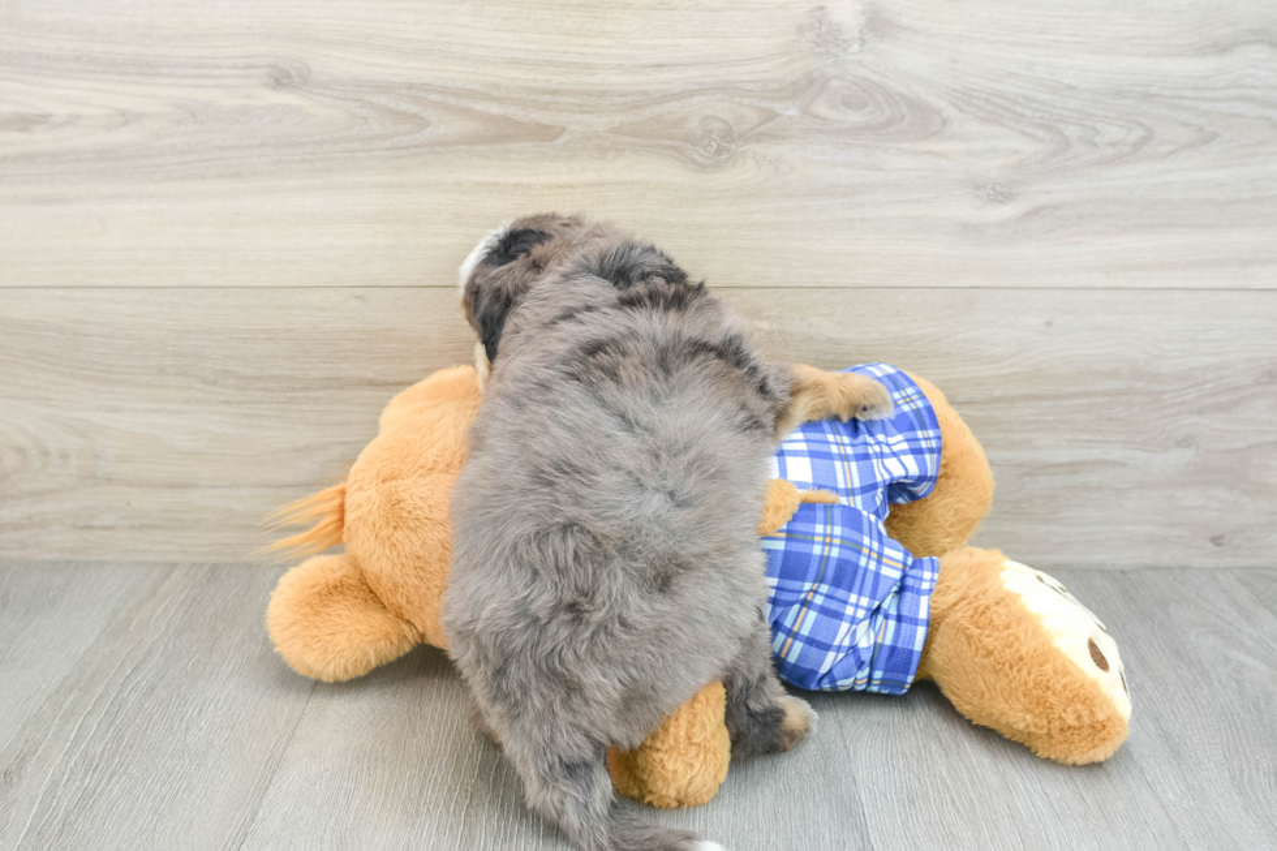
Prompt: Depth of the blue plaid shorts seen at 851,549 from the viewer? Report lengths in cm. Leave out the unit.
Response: 65.6

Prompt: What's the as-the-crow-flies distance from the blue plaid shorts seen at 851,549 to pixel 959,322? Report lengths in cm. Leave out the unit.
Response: 21.2

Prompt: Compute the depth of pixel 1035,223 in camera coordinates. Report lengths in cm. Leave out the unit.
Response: 76.1

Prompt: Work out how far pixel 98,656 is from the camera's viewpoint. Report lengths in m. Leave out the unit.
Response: 0.759

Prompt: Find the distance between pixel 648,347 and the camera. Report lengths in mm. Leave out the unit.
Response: 592

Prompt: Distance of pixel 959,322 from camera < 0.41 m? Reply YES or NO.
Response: NO.

